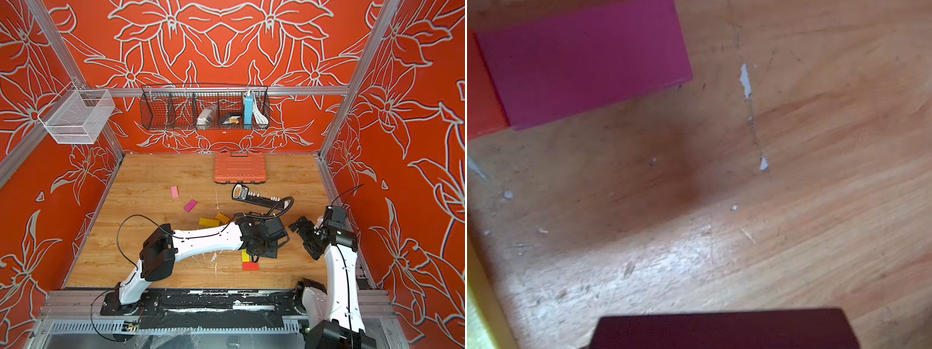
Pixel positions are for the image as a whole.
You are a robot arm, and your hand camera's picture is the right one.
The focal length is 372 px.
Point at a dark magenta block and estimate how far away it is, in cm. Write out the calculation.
Location: (581, 58)
Opposite edges: (493, 82), (681, 31)
Span in the image = sqrt((681 - 493)^2 + (82 - 31)^2) = 195 px
Physical span: about 6.0 cm
Distance = focal length * physical span / span in the image = 372 * 6.0 / 195 = 11.4 cm
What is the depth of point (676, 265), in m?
0.157
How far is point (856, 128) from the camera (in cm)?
17.1
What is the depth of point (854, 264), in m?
0.186
